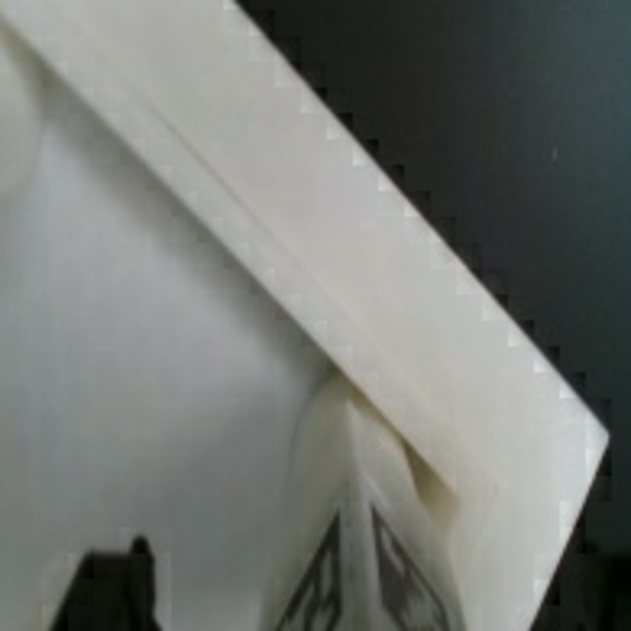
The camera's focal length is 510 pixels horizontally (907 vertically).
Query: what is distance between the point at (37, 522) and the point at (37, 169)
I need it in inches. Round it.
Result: 2in
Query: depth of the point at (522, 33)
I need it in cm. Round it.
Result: 14cm
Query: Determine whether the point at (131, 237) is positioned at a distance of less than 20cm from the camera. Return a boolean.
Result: True
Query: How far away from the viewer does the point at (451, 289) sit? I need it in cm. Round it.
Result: 12cm
